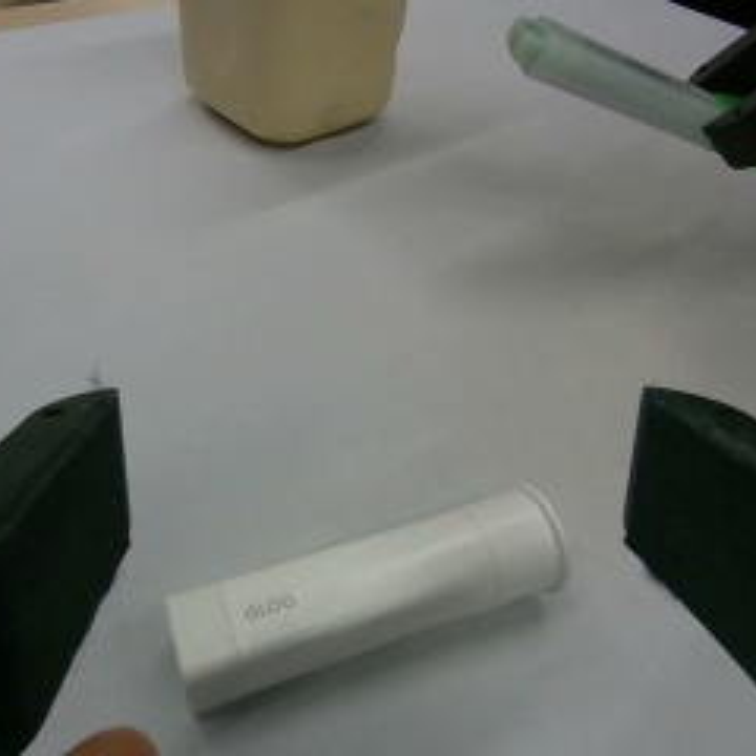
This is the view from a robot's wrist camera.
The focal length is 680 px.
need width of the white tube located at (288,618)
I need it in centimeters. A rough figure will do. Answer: 2
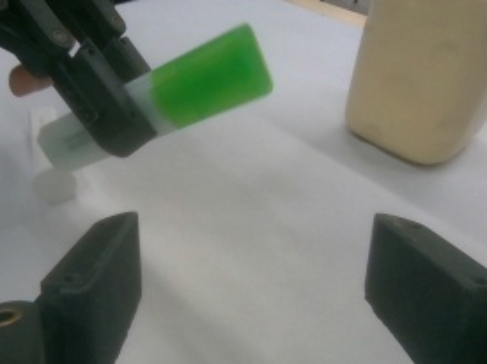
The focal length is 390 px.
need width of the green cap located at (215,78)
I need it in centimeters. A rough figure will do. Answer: 2
